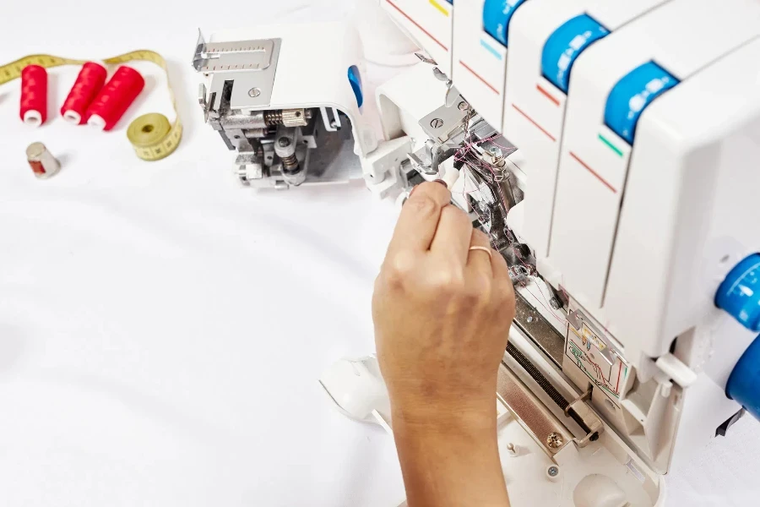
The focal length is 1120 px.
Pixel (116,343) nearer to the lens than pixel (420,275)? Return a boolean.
False
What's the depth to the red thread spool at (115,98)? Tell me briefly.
Estimated at 79.1 cm.
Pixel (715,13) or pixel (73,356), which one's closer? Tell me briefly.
Closer: pixel (715,13)
